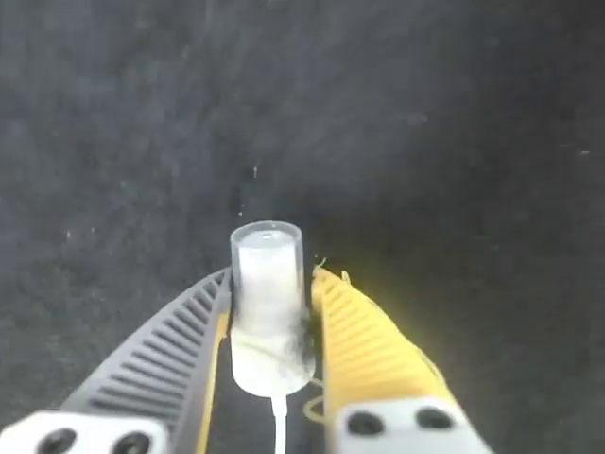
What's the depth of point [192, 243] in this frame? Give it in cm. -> 14.3
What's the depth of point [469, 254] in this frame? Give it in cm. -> 14.4
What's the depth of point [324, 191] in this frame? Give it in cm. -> 13.7
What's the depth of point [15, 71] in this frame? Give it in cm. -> 12.6
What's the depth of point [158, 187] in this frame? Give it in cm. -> 13.7
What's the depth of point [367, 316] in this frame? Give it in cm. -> 11.1
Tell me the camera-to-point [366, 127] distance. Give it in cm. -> 13.0
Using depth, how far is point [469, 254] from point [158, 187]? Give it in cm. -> 10.5
